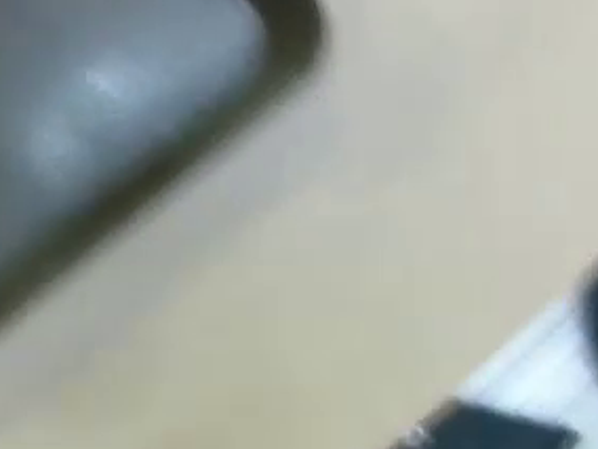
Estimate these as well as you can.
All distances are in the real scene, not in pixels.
[INFO] Distance (the spot at 405,279, the spot at 251,336): 3.1 inches
[INFO] the spot at 405,279 depth value: 14.3 inches
[INFO] estimated depth of the spot at 295,315: 13.6 inches
[INFO] the spot at 131,68 → the spot at 432,17 length: 5.7 inches
[INFO] the spot at 34,397 camera range: 12.2 inches
[INFO] the spot at 432,17 camera range: 13.9 inches
[INFO] depth to the spot at 131,68: 11.9 inches
[INFO] the spot at 432,384 distance from viewpoint: 14.7 inches
